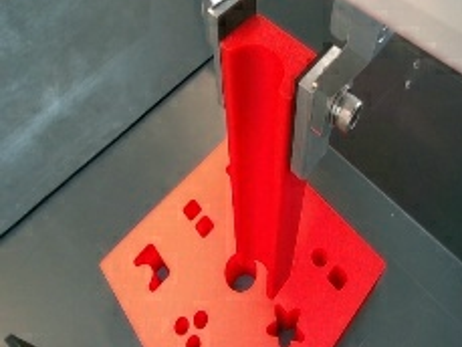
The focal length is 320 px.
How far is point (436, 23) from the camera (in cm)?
6.5
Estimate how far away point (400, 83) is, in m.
0.35
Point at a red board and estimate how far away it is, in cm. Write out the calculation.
Position in the image: (178, 277)
Opposite edges: (141, 344), (347, 224)
Size in pixels = √((347 - 141)² + (344 - 224)²) = 238 px
Actual size ≈ 24.0 cm
Depth = focal length × actual size / size in pixels = 320 × 24.0 / 238 = 32.3 cm
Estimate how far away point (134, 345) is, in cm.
36.4
